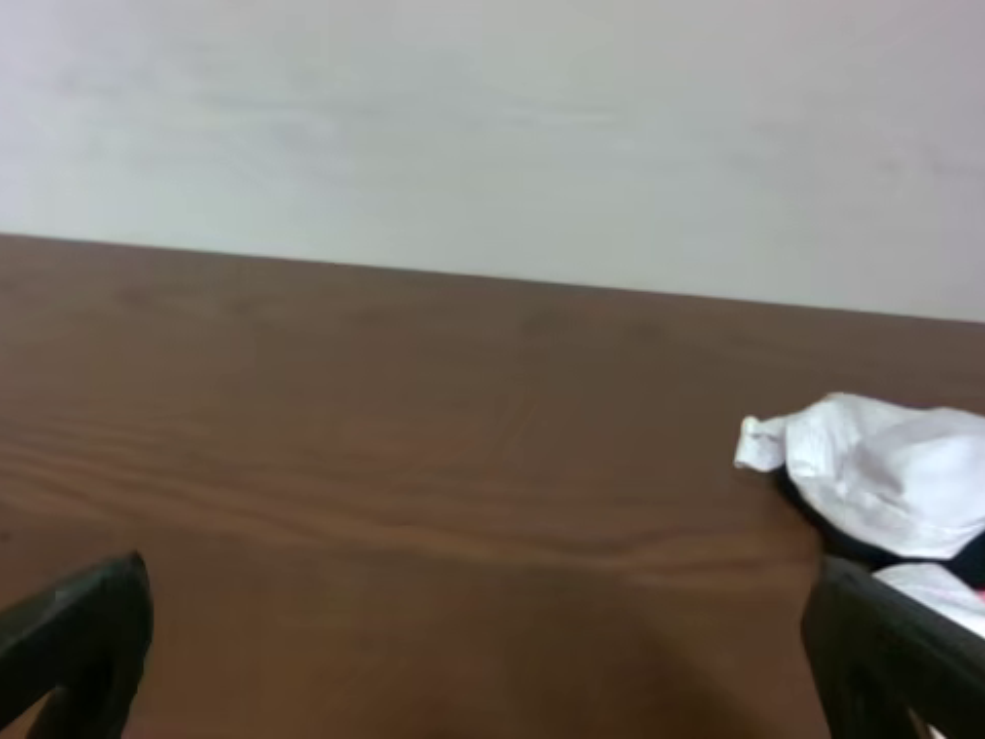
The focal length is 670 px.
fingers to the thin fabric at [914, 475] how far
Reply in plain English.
The distance separating the thin fabric at [914, 475] from the fingertips is 0.284 metres.
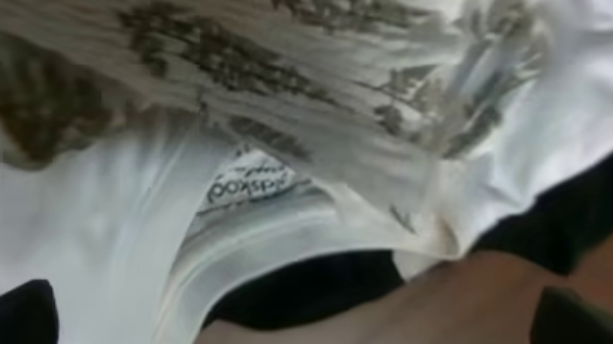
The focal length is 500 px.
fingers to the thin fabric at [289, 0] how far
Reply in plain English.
The distance separating the thin fabric at [289, 0] from the fingertips is 0.093 metres.
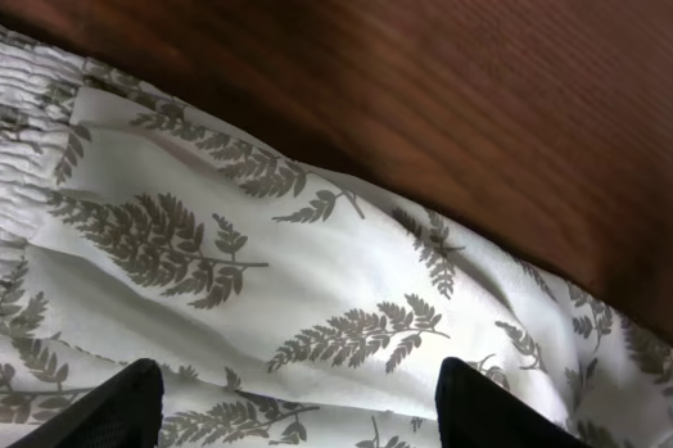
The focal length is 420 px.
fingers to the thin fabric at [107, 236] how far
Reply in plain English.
The distance separating the thin fabric at [107, 236] from the fingertips is 0.119 metres.
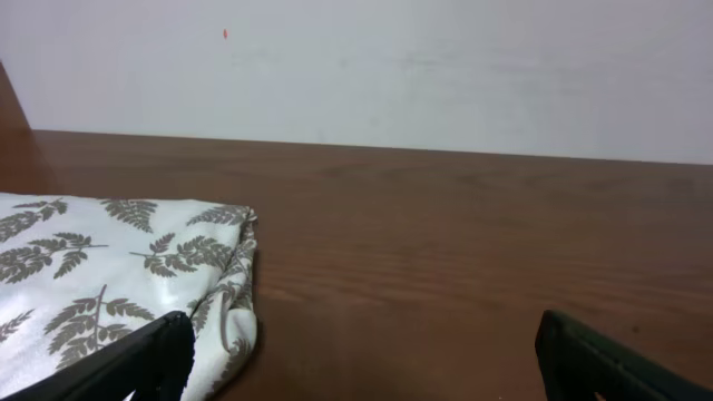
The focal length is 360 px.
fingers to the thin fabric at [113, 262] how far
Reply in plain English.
The distance separating the thin fabric at [113, 262] from the fingertips is 0.249 metres.
